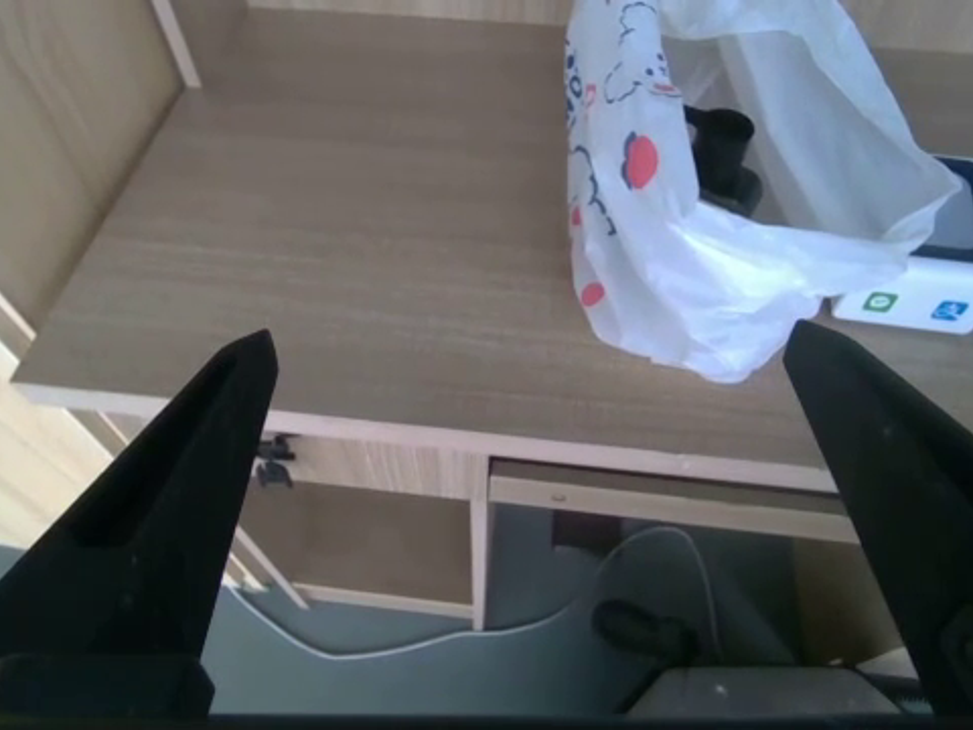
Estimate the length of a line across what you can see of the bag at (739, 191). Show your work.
Physical size ≈ 22.4 cm
Edge pixels: (568, 191), (957, 191)
Apparent size = 957 − 568 = 389 px
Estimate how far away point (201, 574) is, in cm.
9.9
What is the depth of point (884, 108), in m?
0.41
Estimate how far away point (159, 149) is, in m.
0.57
